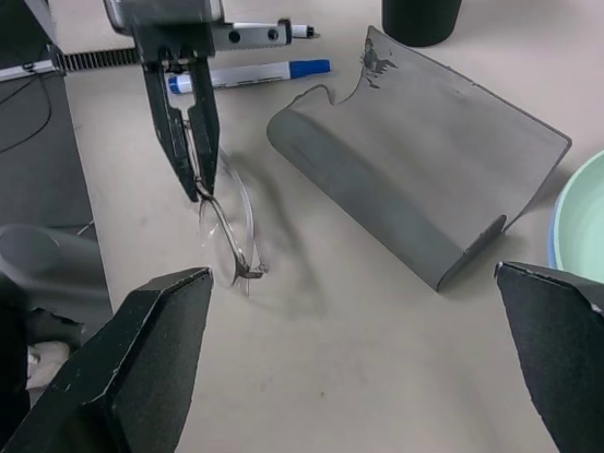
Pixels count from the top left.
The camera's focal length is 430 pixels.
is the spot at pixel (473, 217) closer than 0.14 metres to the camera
No
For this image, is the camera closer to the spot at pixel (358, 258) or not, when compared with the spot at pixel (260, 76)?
Yes
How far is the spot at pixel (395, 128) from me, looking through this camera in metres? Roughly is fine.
0.30 metres
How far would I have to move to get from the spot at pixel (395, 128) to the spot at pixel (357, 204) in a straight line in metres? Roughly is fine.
0.07 metres
